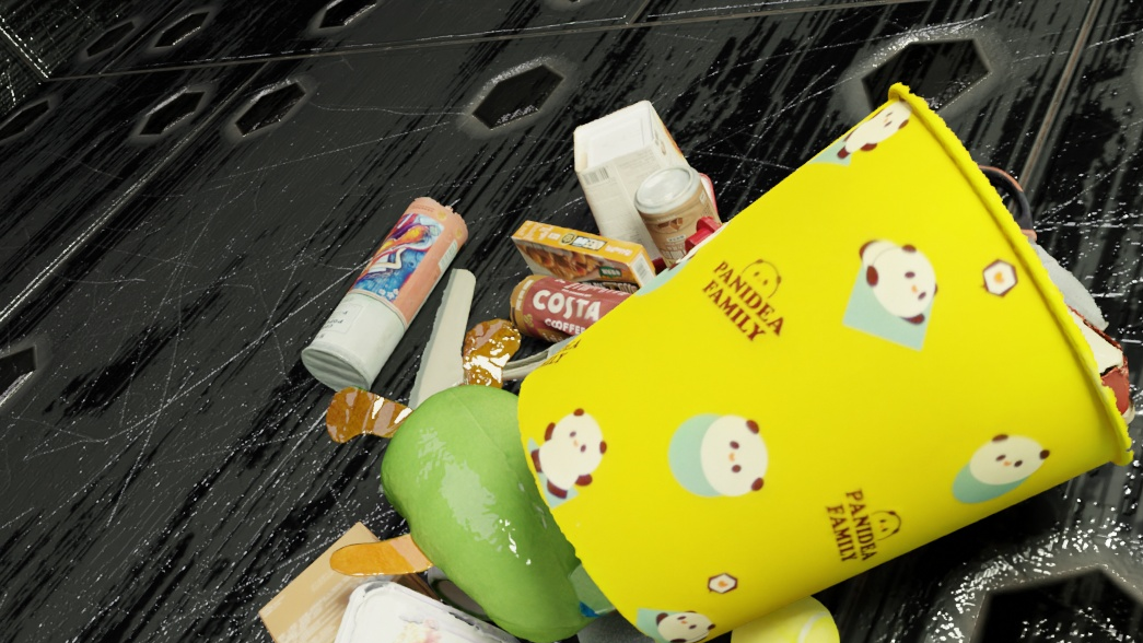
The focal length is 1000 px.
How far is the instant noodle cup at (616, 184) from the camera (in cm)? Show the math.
Edge pixels: (580, 126), (681, 259)
Real span across the line of sight ~ 15.2 cm
Span in pixels = sqrt((681 - 580)**2 + (259 - 126)**2) = 167 px
Distance = focal length * real span / span in pixels = 1000 * 15.2 / 167 = 91.0 cm
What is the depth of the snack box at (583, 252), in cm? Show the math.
Edge pixels: (513, 241), (656, 274)
Real span across the line of sight ~ 13.2 cm
Span in pixels = sqrt((656 - 513)**2 + (274 - 241)**2) = 147 px
Distance = focal length * real span / span in pixels = 1000 * 13.2 / 147 = 89.8 cm
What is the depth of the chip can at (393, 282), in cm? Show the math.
Edge pixels: (452, 208), (323, 385)
Real span across the line of sight ~ 22.0 cm
Span in pixels = sqrt((452 - 323)**2 + (385 - 208)**2) = 219 px
Distance = focal length * real span / span in pixels = 1000 * 22.0 / 219 = 100.5 cm
